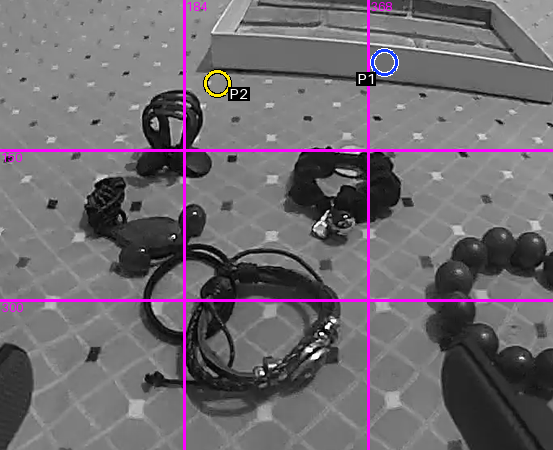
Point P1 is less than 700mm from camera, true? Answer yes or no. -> Yes.
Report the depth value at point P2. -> 421mm.
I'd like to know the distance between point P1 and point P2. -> 149mm.
